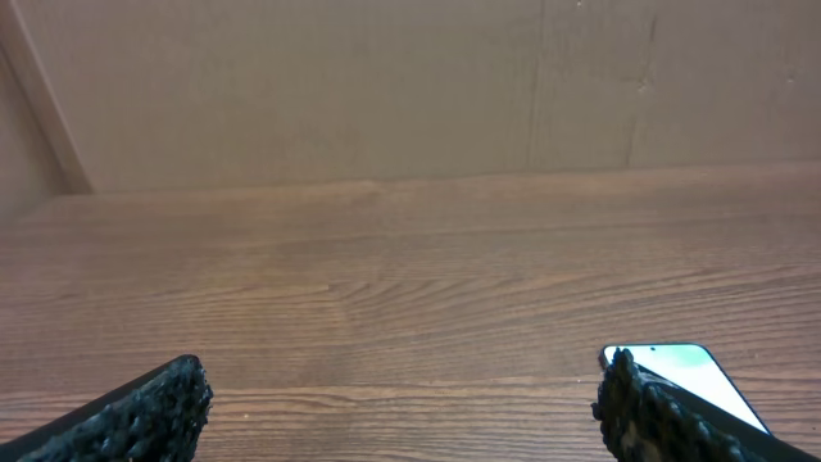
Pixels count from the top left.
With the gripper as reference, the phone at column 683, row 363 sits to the right.
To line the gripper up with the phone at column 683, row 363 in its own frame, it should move 19.1 cm to the right and 13.7 cm down.
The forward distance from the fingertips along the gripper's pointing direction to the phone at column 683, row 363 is 14.9 cm.
